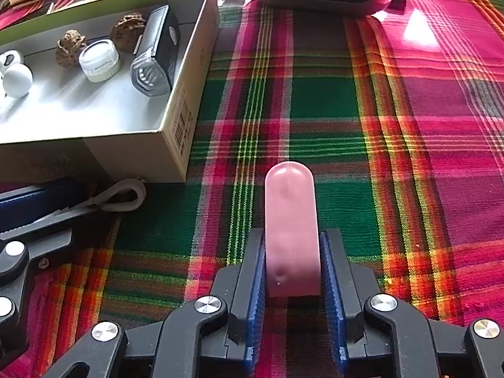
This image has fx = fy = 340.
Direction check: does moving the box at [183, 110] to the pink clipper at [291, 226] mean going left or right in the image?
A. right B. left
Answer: A
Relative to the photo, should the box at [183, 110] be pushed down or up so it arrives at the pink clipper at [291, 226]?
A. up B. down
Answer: B
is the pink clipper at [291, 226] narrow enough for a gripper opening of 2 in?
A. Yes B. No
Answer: A
